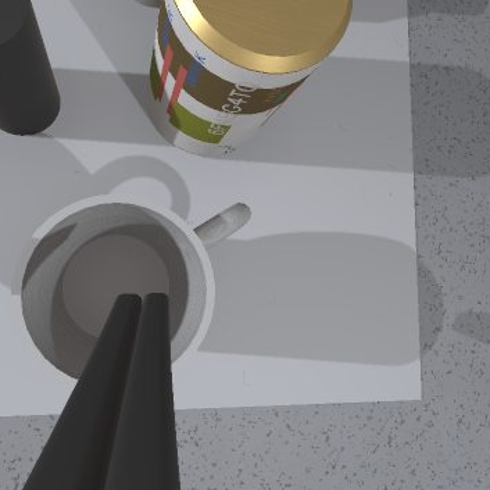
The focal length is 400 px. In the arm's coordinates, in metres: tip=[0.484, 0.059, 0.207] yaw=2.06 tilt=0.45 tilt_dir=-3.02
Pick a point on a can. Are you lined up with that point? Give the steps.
Can: pixel (242, 20)
Spot straight below the gripper: (129, 294)
Gap right in the picture ≈ 0.037 m
Gap up in the picture ≈ 0.101 m
Picture right, in the arm's axes = (cos(yaw), sin(yaw)) = (cos(2.06), sin(2.06)) = (-0.470, 0.883)
Picture up, in the arm's axes = (-sin(yaw), cos(yaw)) = (-0.883, -0.470)
Move = gap right * picture right + gap up * picture up = 0.037 * (-0.470, 0.883) + 0.101 * (-0.883, -0.470) = (-0.107, -0.015) m
Target = tip + move = (0.484, 0.059) + (-0.107, -0.015) = (0.377, 0.044) m
Length of the move = sqrt((-0.107)^2 + (-0.015)^2) = 0.108 m
Lined up (within 0.02 m)? 0.108 >= 0.02, so no
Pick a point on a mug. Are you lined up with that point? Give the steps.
Mug: pixel (114, 275)
Spot straight below the gripper: (129, 294)
Gap right in the picture ≈ -0.009 m
Gap up in the picture ≈ 0.011 m
Picture right, in the arm's axes = (cos(yaw), sin(yaw)) = (cos(2.06), sin(2.06)) = (-0.470, 0.883)
Picture up, in the arm's axes = (-sin(yaw), cos(yaw)) = (-0.883, -0.470)
Move = gap right * picture right + gap up * picture up = -0.009 * (-0.470, 0.883) + 0.011 * (-0.883, -0.470) = (-0.005, -0.013) m
Target = tip + move = (0.484, 0.059) + (-0.005, -0.013) = (0.479, 0.046) m
Length of the move = sqrt((-0.005)^2 + (-0.013)^2) = 0.014 m
Lined up (within 0.02 m)? 0.014 < 0.02, so yes
